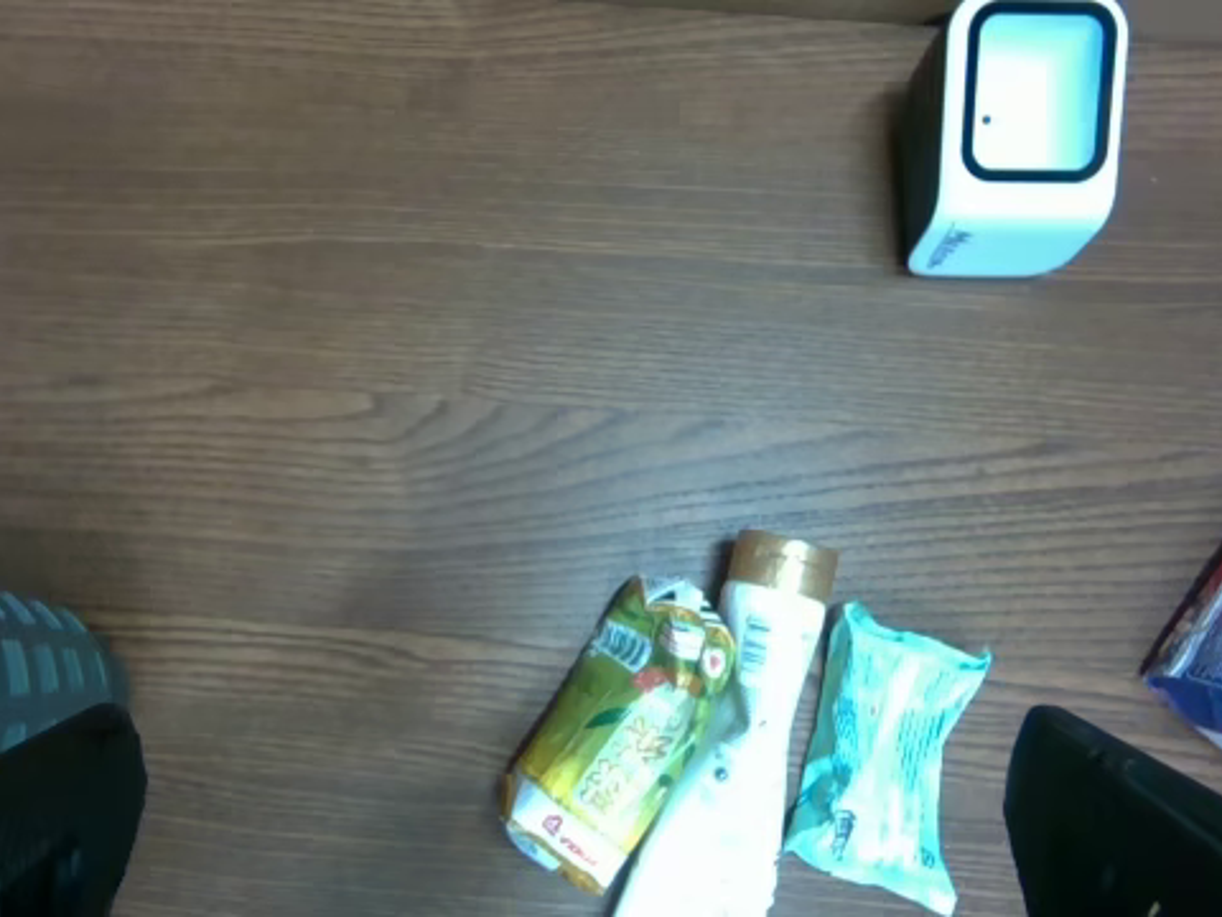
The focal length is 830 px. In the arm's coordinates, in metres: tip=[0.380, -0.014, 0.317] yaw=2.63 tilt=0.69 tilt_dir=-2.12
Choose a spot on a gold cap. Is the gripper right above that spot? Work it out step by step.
Gold cap: pixel (787, 564)
Where the gripper would land: (534, 681)
Error right in the image ≈ 0.113 m
Error up in the image ≈ 0.053 m
Image right, in the arm's axes = (cos(yaw), sin(yaw)) = (cos(2.63), sin(2.63)) = (-0.872, 0.490)
Image up, in the arm's axes = (-sin(yaw), cos(yaw)) = (-0.490, -0.872)
Move = error right × image right + error up × image up = 0.113 × (-0.872, 0.490) + 0.053 × (-0.490, -0.872) = (-0.125, 0.009) m
Target = tip + move = (0.380, -0.014) + (-0.125, 0.009) = (0.255, -0.005) m
Length of the move = √((-0.125)² + 0.009²) = 0.125 m
Lined up (within 0.02 m)? 0.125 ≥ 0.02, so no
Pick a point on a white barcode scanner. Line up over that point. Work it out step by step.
White barcode scanner: pixel (1011, 113)
Where the gripper would land: (534, 681)
Error right in the image ≈ 0.228 m
Error up in the image ≈ 0.272 m
Image right, in the arm's axes = (cos(yaw), sin(yaw)) = (cos(2.63), sin(2.63)) = (-0.872, 0.490)
Image up, in the arm's axes = (-sin(yaw), cos(yaw)) = (-0.490, -0.872)
Move = error right × image right + error up × image up = 0.228 × (-0.872, 0.490) + 0.272 × (-0.490, -0.872) = (-0.332, -0.125) m
Target = tip + move = (0.380, -0.014) + (-0.332, -0.125) = (0.048, -0.139) m
Length of the move = √((-0.332)² + (-0.125)²) = 0.355 m
Lined up already (within 0.02 m)? 0.355 ≥ 0.02, so no
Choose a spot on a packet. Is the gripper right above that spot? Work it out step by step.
Packet: pixel (612, 747)
Where the gripper would land: (534, 681)
Error right in the image ≈ 0.034 m
Error up in the image ≈ -0.027 m
Image right, in the arm's axes = (cos(yaw), sin(yaw)) = (cos(2.63), sin(2.63)) = (-0.872, 0.490)
Image up, in the arm's axes = (-sin(yaw), cos(yaw)) = (-0.490, -0.872)
Move = error right × image right + error up × image up = 0.034 × (-0.872, 0.490) + (-0.027) × (-0.490, -0.872) = (-0.016, 0.040) m
Target = tip + move = (0.380, -0.014) + (-0.016, 0.040) = (0.364, 0.026) m
Length of the move = √((-0.016)² + 0.040²) = 0.043 m
Lined up (within 0.02 m)? 0.043 ≥ 0.02, so no
